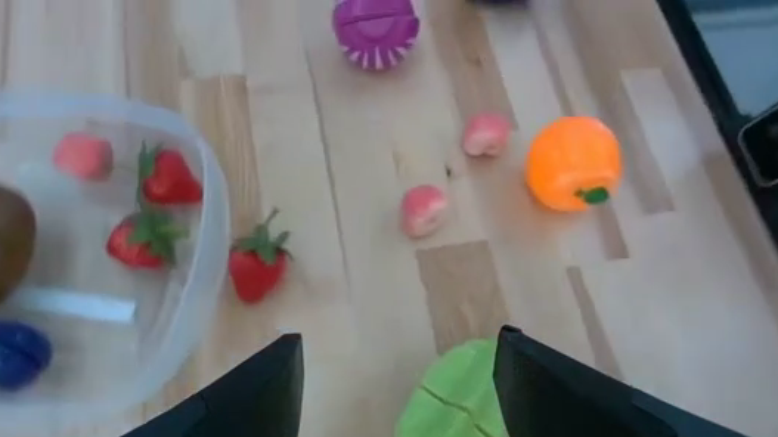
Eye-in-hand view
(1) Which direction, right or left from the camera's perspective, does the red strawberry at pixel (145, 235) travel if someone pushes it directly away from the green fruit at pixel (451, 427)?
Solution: left
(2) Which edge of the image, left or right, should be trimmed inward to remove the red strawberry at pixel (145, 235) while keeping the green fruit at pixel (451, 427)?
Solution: left
